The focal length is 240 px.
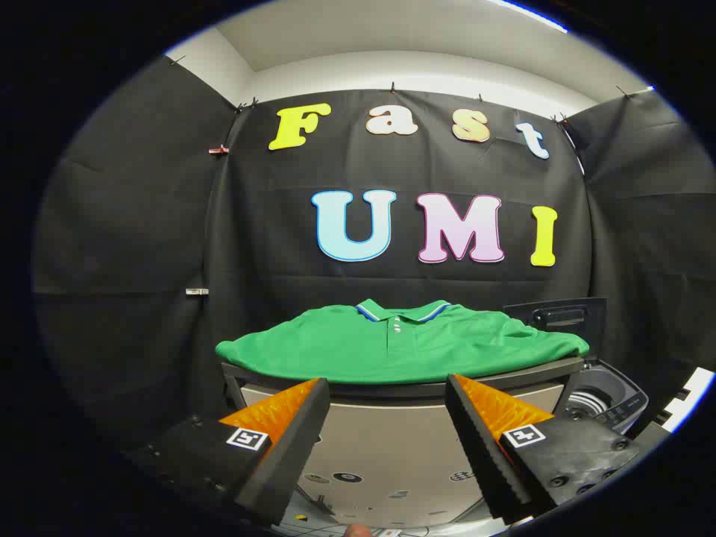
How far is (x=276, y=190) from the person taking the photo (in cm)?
93.7

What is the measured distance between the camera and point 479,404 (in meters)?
0.094

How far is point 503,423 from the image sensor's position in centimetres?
7.1

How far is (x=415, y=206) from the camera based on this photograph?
0.895 meters

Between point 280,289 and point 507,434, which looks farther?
point 280,289

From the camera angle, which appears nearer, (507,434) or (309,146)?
(507,434)

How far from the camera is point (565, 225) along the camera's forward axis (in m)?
0.816

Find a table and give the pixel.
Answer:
(397, 389)

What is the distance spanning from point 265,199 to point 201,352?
82.4cm

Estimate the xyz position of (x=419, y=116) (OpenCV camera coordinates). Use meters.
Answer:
(0.255, -0.814, 0.897)

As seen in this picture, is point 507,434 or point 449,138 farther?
point 449,138

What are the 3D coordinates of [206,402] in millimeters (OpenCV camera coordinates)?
(-739, 690, 805)

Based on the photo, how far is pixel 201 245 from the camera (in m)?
0.929

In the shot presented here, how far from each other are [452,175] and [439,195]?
0.403ft

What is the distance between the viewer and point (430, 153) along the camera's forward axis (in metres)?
0.892

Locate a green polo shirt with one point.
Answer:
[397, 344]

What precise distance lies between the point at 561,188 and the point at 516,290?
666mm

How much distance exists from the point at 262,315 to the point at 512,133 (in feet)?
4.984

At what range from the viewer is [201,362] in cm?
86.7

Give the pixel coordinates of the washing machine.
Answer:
(606,399)
